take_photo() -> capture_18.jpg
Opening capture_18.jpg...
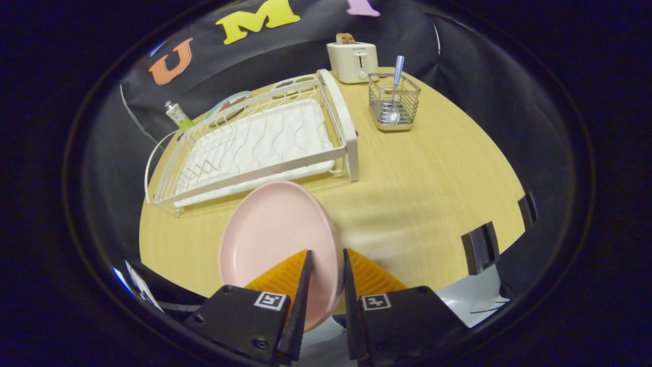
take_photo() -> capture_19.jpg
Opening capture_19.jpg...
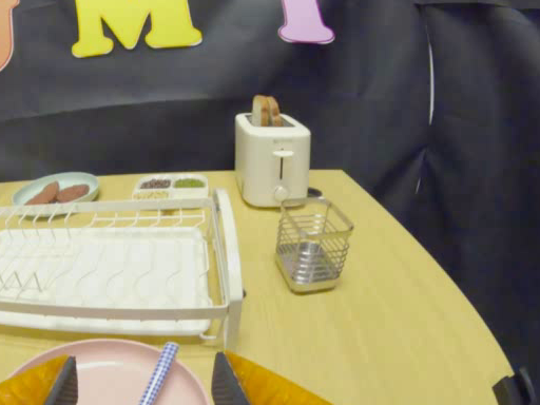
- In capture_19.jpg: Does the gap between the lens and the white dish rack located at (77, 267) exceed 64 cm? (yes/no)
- No.
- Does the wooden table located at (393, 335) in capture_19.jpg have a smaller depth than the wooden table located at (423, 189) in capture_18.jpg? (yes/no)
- No.
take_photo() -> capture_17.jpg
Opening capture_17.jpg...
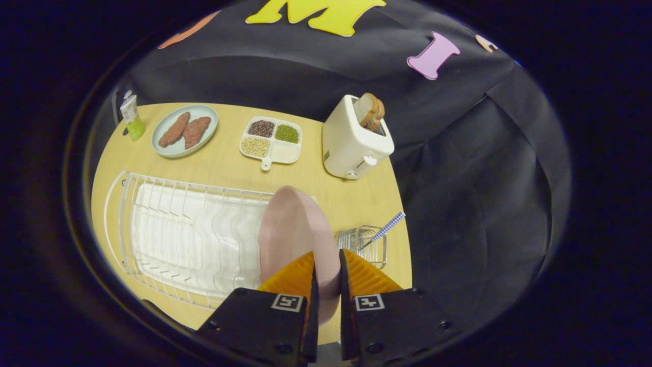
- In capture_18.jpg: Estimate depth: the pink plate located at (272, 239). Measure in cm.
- 16.9 cm.
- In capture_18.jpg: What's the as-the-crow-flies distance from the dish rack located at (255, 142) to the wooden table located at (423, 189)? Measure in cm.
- 31.6 cm.
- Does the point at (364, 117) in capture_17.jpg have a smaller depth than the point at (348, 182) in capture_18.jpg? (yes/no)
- No.
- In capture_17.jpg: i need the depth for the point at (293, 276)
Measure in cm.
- 9.8 cm.
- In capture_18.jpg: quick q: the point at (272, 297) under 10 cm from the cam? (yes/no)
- Yes.
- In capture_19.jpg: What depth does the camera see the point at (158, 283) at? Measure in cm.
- 40.4 cm.
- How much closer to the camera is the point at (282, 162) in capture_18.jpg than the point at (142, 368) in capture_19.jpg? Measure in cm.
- 9.6 cm.
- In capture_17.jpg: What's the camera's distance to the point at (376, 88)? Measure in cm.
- 46.9 cm.
